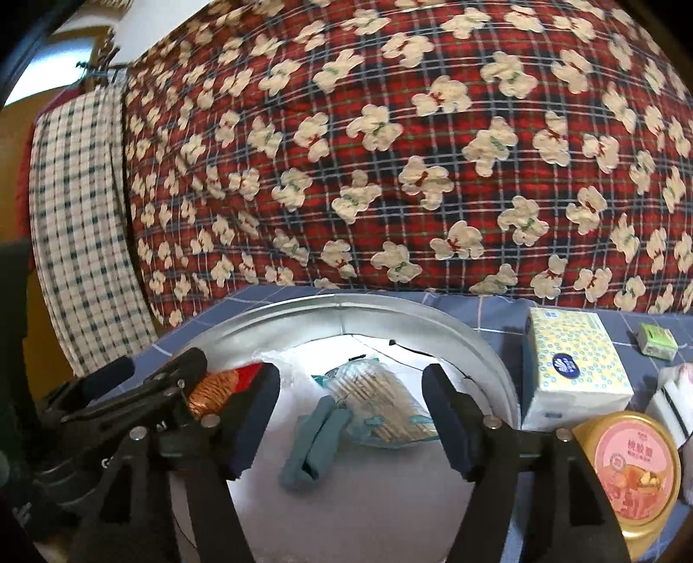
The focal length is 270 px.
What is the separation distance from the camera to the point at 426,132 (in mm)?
286

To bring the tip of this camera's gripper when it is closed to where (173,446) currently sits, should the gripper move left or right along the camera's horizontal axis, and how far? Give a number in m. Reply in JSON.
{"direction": "left", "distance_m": 0.056}

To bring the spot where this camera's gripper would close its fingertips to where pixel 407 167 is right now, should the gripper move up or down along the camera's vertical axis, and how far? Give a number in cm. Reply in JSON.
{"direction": "up", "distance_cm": 21.2}

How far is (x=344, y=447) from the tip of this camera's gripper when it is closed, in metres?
0.083

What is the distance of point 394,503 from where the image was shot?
0.413 feet

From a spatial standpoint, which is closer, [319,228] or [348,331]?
[348,331]

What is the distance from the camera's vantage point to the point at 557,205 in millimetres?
265

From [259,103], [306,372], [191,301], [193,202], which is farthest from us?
[191,301]

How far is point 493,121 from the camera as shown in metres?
0.246

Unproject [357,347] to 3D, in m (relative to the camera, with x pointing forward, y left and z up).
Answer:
(0.286, -0.008, -0.053)

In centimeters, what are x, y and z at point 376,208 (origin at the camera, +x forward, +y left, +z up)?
(36.6, -3.9, 13.0)

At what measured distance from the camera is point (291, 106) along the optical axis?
0.330 meters

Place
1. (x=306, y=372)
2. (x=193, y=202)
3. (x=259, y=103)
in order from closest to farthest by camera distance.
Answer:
(x=306, y=372), (x=259, y=103), (x=193, y=202)

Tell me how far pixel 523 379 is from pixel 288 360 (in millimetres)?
244

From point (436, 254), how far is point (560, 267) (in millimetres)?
200

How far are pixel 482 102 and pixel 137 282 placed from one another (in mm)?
961

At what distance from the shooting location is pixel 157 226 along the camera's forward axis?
0.607m

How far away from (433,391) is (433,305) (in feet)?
0.941

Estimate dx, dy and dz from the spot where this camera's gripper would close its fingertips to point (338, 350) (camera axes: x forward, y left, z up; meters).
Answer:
(0.157, 0.013, -0.019)

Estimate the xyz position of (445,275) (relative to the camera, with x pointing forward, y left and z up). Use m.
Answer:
(0.381, -0.144, 0.035)

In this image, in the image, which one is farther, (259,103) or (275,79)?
(259,103)

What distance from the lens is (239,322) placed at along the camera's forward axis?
263 millimetres

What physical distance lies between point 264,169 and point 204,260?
0.327 m

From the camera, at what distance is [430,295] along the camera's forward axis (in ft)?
1.312

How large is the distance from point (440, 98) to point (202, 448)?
0.394 metres

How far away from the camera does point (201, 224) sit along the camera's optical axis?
1.867 feet

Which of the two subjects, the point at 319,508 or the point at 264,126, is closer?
the point at 319,508
